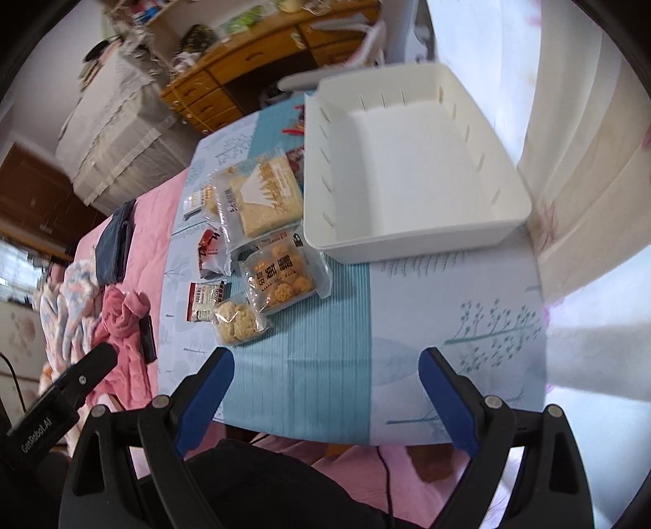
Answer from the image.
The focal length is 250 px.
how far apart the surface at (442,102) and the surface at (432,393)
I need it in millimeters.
476 mm
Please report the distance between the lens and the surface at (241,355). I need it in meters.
0.352 m
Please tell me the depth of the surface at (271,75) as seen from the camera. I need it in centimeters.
122.0 cm
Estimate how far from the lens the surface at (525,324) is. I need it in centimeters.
23.2 cm
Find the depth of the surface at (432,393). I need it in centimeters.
9.7 cm
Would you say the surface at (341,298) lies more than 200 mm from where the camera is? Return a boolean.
true
